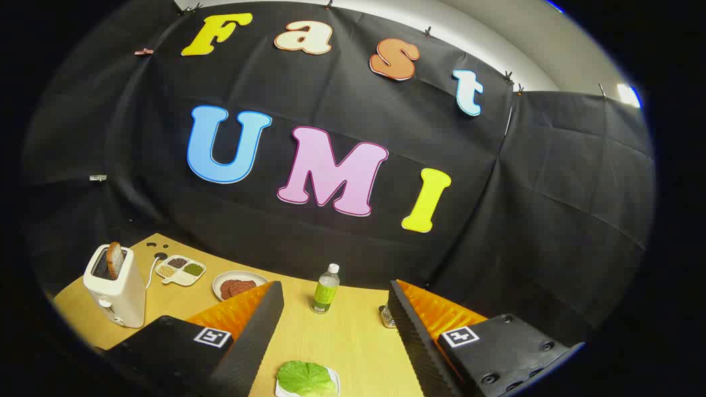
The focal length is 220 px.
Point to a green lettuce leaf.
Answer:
(307, 379)

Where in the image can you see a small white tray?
(333, 391)

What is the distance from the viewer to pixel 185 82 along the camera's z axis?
58.3cm

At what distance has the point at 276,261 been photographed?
817mm

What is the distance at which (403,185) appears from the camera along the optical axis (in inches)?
32.76

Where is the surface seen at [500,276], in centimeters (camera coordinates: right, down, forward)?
(68.6, 41.0, 78.4)

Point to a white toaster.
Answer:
(115, 287)

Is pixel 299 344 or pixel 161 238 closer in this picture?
pixel 299 344

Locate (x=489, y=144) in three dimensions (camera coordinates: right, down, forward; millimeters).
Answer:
(645, -283, 862)

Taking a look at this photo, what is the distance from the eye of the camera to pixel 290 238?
804 millimetres

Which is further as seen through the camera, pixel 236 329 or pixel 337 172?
pixel 337 172

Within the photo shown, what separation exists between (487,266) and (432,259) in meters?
0.29

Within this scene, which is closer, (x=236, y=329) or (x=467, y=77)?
(x=236, y=329)

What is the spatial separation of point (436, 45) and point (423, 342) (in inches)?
46.38

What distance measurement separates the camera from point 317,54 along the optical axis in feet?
2.19

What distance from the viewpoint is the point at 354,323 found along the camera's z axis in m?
0.59

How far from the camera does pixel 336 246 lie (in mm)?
840

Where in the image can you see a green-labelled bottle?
(325,289)

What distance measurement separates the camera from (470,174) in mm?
876

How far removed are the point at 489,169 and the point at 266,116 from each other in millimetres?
989

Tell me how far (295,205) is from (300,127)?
32.2 cm
